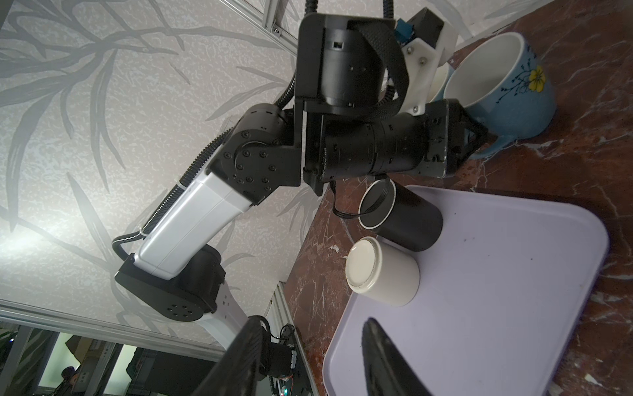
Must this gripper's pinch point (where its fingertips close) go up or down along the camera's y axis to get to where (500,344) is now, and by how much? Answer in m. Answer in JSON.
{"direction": "down", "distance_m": 0.087}

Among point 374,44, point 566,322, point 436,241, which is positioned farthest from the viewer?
point 436,241

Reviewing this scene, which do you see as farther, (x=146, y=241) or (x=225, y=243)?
(x=225, y=243)

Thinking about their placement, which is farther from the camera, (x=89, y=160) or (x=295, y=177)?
(x=89, y=160)

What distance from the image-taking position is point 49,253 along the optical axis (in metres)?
0.64

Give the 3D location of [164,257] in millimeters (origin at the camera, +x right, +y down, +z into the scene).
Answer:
(-170, 64, 264)

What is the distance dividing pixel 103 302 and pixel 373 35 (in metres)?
0.96

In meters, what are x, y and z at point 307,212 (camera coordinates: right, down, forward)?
(-0.002, 0.045, 0.852)

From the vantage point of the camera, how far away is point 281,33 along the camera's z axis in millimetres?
711

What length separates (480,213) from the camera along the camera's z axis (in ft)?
0.96

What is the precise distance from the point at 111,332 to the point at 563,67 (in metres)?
1.15

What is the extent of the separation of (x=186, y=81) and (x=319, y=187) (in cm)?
68.4

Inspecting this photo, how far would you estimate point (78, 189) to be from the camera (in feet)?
2.09

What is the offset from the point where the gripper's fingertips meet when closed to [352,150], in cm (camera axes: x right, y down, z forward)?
(4.1, -9.1, 10.3)

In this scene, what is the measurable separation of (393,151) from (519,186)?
0.19m

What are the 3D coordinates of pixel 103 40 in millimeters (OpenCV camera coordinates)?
(-562, -412, 611)

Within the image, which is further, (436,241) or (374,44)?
(436,241)

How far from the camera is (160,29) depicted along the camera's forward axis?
0.65 m

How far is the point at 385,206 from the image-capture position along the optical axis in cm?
31.6

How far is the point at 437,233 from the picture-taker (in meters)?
0.33

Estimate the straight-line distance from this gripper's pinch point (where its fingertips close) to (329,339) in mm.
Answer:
438

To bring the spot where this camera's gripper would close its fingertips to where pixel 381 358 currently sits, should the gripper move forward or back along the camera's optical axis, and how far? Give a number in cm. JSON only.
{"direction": "back", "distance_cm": 2.6}

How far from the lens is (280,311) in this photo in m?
0.74

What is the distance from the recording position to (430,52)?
0.686ft

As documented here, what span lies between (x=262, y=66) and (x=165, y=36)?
28.2cm

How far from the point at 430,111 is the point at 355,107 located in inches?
3.62

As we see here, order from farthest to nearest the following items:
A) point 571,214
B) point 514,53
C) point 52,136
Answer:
point 52,136 > point 514,53 > point 571,214
